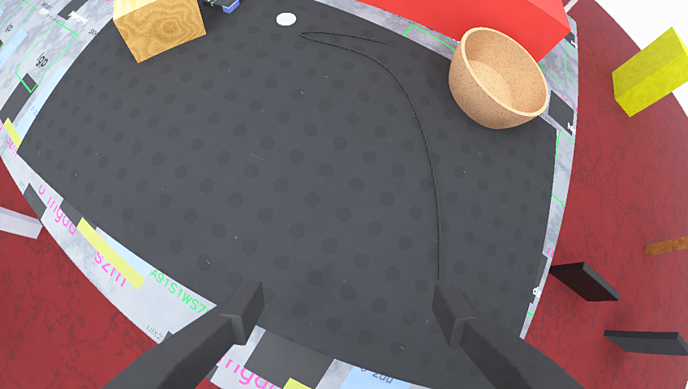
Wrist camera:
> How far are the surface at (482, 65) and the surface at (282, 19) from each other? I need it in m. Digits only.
0.243
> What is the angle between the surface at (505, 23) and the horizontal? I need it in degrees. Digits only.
90
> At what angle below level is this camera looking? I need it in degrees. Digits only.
72
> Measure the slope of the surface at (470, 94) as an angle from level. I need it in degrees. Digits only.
82
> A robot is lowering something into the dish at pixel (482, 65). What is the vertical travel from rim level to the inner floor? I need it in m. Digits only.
0.048
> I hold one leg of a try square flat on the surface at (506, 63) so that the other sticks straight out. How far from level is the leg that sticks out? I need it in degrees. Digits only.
13
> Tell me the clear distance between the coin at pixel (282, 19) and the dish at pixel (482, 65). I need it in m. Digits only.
0.177
